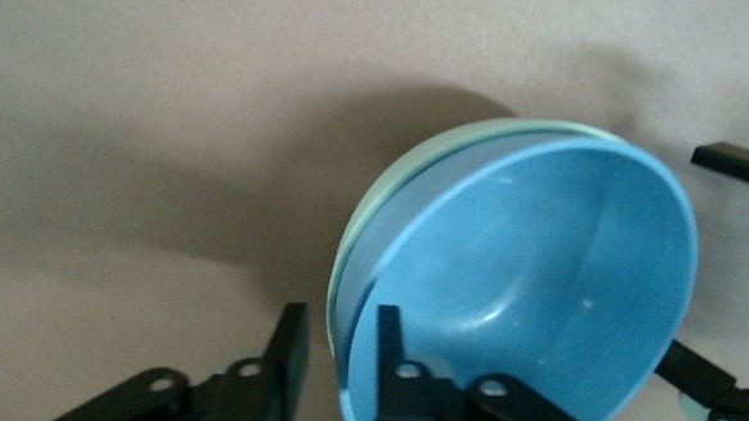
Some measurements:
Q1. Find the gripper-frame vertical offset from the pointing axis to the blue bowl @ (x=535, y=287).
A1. In the end effector frame, the vertical misalignment between the approach axis and the blue bowl @ (x=535, y=287) is 3 millimetres up.

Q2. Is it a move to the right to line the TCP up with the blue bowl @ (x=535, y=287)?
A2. yes

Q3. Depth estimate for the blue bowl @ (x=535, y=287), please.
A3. The blue bowl @ (x=535, y=287) appears at a camera distance of 219 millimetres.

